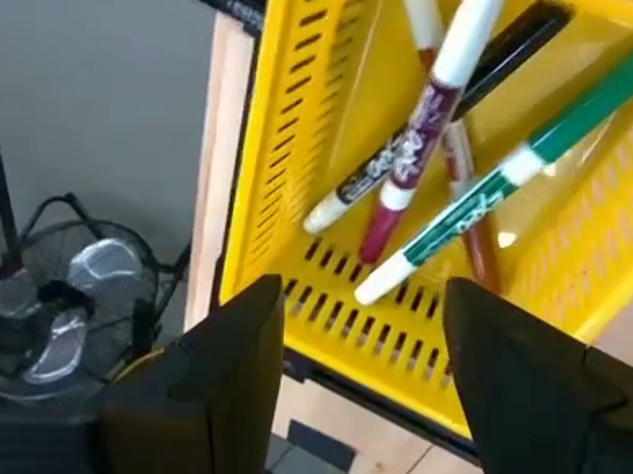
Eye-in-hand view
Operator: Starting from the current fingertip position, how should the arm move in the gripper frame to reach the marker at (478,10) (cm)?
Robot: right 2.8 / up 5.8 / forward 4.4
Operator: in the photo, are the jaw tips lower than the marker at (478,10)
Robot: yes
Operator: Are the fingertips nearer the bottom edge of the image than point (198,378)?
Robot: no
